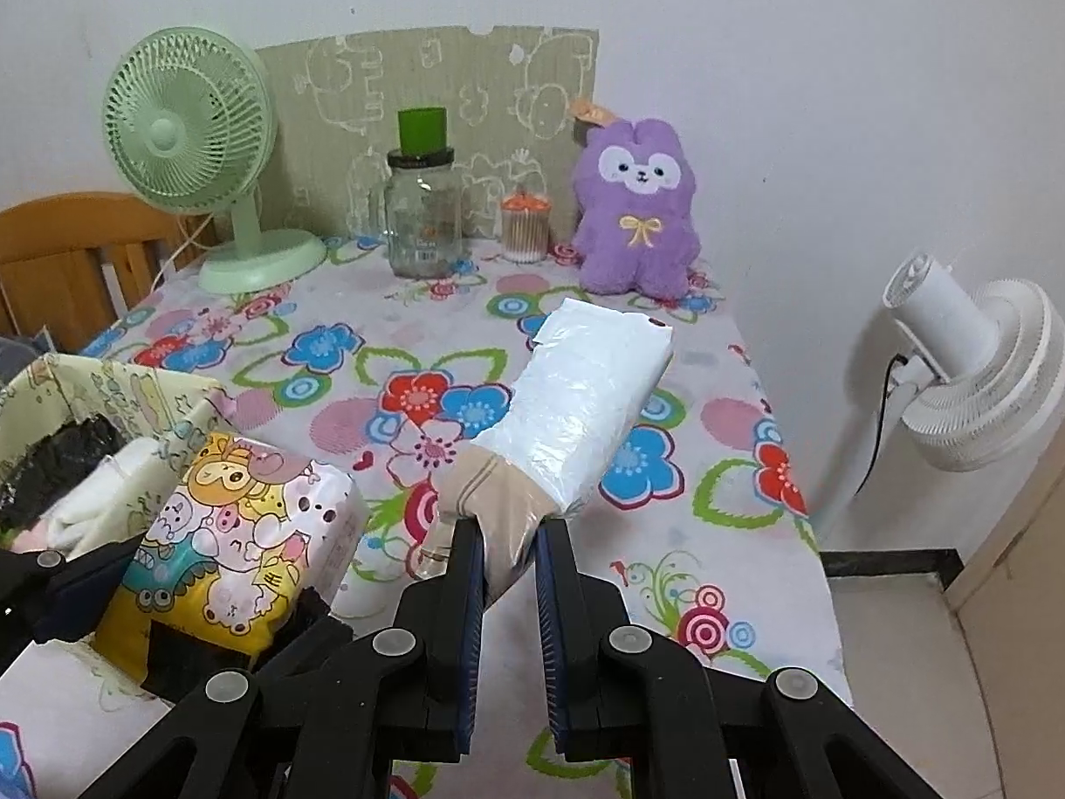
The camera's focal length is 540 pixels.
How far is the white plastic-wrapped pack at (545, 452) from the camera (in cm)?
13.8
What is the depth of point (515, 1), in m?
0.512
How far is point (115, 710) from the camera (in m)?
0.193
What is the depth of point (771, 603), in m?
0.265
